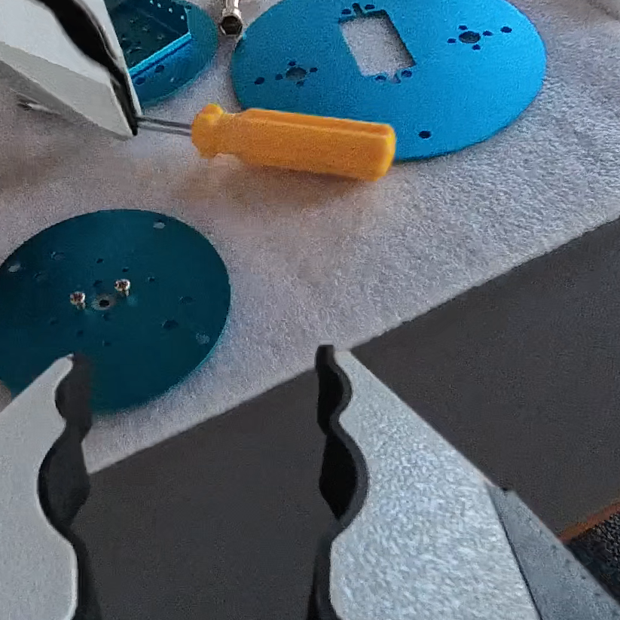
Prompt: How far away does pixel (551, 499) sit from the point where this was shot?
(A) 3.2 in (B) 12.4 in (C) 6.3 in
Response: C

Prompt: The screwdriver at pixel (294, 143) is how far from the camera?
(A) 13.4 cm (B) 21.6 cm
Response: B

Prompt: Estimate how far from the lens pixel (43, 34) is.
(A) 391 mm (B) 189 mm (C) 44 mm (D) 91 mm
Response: B

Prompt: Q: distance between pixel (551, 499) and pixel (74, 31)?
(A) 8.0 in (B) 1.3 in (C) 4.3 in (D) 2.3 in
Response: A

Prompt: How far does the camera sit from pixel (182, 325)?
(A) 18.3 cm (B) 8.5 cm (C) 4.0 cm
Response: A

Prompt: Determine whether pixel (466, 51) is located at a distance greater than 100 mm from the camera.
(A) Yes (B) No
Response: A

